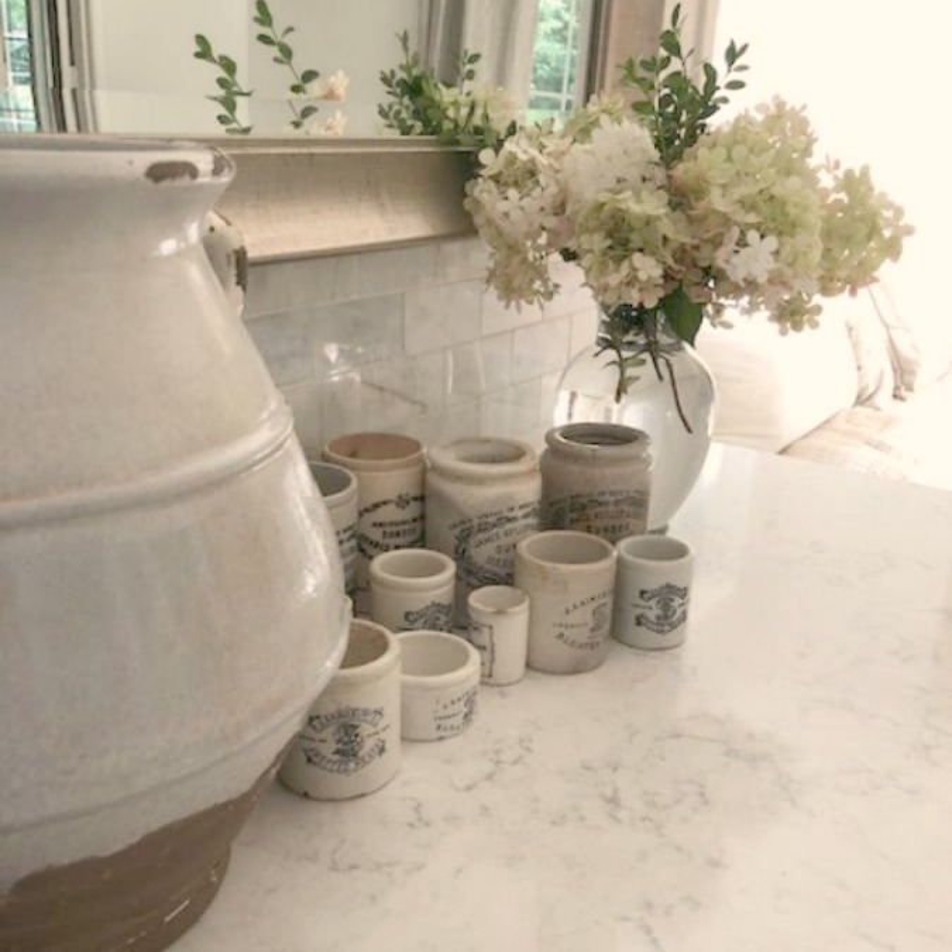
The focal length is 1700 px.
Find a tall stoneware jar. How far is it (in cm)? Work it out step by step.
Pixel: (381, 497)
Edges: (367, 614), (382, 433)
Size in the image = √((382 - 367)² + (614 - 433)²) = 182 px
Actual size ≈ 12.1 cm
Depth = focal length × actual size / size in the image = 1700 × 12.1 / 182 = 113.0 cm
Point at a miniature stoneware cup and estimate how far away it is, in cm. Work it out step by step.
Pixel: (351, 722)
Edges: (322, 798), (387, 631)
Size in the image = √((387 - 322)² + (798 - 631)²) = 179 px
Actual size ≈ 10.1 cm
Depth = focal length × actual size / size in the image = 1700 × 10.1 / 179 = 95.9 cm
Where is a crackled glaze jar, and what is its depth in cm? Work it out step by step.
Pixel: (481, 508)
Edges: (464, 622), (490, 437)
Size in the image = √((490 - 464)² + (622 - 437)²) = 187 px
Actual size ≈ 12.2 cm
Depth = focal length × actual size / size in the image = 1700 × 12.2 / 187 = 110.9 cm
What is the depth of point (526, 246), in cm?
120.5
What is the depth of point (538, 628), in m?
1.089
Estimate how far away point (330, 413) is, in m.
1.239
